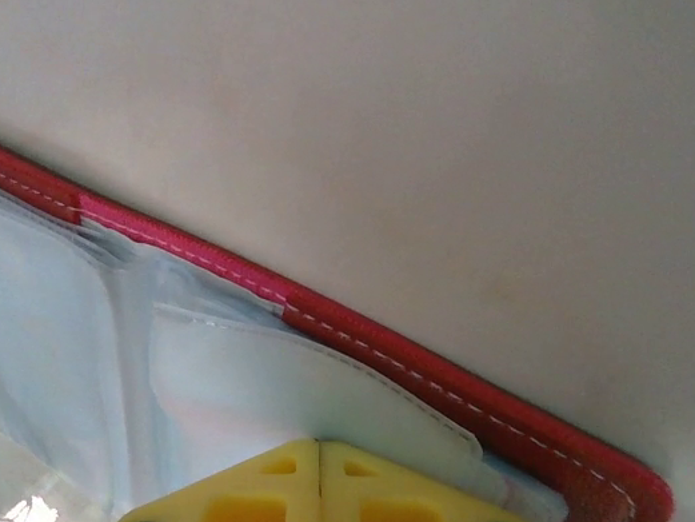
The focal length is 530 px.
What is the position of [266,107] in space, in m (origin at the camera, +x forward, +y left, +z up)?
(0.070, 0.011, 0.020)

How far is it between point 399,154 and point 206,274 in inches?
1.60

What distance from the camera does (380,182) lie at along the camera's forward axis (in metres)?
0.07

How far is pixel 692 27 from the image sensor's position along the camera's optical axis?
0.05m

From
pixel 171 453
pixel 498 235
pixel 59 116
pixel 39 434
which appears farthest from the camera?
pixel 39 434

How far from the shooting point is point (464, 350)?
2.92 inches

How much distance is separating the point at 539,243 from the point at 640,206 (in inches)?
0.43

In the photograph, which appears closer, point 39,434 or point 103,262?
point 103,262

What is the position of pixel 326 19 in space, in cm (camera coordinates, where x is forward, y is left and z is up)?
(6.1, 0.3, 2.8)

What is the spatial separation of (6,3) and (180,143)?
0.04m

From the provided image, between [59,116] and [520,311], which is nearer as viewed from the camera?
[520,311]

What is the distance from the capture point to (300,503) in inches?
2.65

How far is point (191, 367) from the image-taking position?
93mm

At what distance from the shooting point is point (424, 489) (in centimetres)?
7.2

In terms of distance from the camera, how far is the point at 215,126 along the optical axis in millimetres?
75

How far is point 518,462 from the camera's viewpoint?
7.6 cm

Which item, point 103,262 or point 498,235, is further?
point 103,262

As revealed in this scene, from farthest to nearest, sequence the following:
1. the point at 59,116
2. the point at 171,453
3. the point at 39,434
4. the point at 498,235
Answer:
the point at 39,434 > the point at 171,453 > the point at 59,116 > the point at 498,235

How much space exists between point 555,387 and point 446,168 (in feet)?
0.11

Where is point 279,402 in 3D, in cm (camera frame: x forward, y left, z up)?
(8.8, 1.2, -2.4)

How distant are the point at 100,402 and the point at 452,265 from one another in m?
0.09

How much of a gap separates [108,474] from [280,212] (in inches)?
4.02

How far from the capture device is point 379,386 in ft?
0.26
